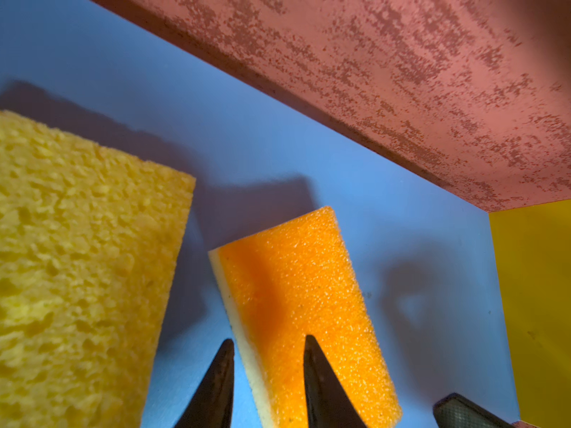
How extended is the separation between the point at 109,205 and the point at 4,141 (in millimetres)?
34

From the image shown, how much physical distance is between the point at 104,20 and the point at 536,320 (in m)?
0.414

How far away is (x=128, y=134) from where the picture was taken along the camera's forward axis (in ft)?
0.342

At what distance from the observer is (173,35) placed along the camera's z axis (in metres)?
0.197

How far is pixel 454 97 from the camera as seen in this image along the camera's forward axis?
0.722 ft

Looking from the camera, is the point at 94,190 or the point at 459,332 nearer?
the point at 94,190

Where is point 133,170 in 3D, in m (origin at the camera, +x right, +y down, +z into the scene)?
(-0.058, -0.016, 0.089)

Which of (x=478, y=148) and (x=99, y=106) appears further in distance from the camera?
(x=478, y=148)

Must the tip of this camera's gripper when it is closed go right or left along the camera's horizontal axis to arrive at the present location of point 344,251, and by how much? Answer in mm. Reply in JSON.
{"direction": "right", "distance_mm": 38}

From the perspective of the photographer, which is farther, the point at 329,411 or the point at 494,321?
the point at 494,321

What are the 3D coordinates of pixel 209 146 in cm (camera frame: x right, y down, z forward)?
(-4.1, -3.3, 12.5)

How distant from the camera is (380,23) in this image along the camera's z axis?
17.0 centimetres

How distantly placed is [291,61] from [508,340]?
0.347 meters

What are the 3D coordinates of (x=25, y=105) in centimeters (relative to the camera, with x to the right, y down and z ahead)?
(-10.0, -3.9, 8.6)

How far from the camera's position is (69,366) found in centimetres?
6.9

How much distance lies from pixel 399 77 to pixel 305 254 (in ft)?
0.576

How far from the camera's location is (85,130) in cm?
9.5

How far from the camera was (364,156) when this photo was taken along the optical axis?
0.650 ft

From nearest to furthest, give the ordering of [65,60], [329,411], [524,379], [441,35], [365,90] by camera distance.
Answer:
[329,411], [65,60], [441,35], [365,90], [524,379]

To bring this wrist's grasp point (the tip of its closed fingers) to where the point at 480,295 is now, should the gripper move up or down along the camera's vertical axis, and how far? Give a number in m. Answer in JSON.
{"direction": "down", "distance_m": 0.028}

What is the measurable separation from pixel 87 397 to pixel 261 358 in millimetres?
58

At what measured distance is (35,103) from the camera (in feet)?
0.287

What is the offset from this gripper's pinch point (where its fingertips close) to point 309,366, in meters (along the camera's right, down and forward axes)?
(0.014, -0.002, -0.013)

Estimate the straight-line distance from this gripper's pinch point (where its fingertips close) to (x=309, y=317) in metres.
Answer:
0.025

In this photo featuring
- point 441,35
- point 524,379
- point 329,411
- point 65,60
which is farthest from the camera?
point 524,379

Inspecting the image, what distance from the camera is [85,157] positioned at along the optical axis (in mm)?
81

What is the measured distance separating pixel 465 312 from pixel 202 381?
25.8 centimetres
